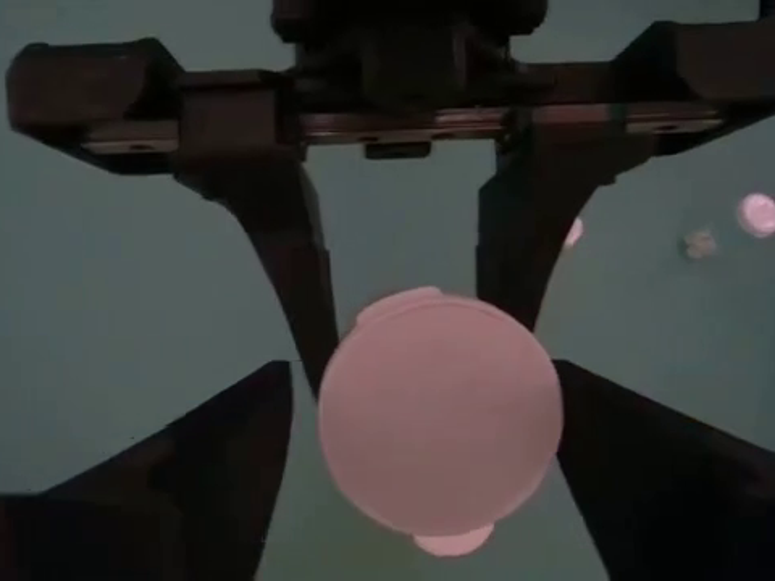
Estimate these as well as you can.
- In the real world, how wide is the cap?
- ~5cm
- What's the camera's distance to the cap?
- ~10cm
